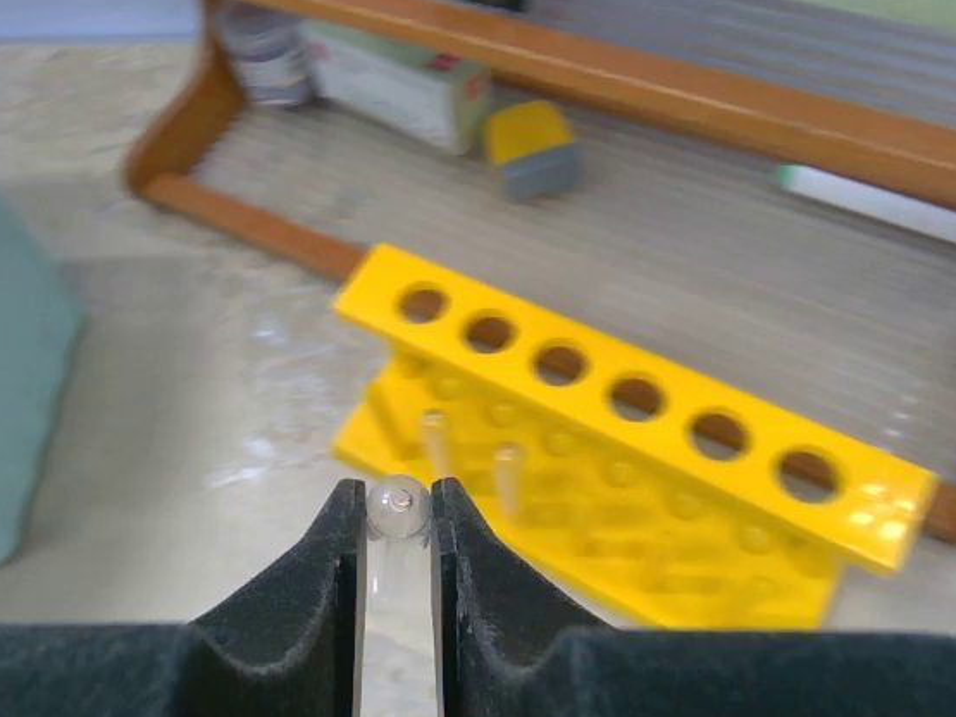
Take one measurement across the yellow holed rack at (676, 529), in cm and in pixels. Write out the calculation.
Real size ≈ 22.7 cm
Opposite edges: (380, 374), (841, 569)
Apparent size = √((841 - 380)² + (569 - 374)²) = 501 px
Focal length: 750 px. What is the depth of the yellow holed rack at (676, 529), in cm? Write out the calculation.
Depth = focal length × real size / apparent size = 750 × 22.7 / 501 = 34.0 cm
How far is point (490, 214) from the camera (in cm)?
43.8
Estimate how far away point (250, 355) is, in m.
0.424
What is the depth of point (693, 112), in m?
0.248
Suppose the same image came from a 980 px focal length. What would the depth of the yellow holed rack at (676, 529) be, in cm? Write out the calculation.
Depth = focal length × real size / apparent size = 980 × 22.7 / 501 = 44.4 cm
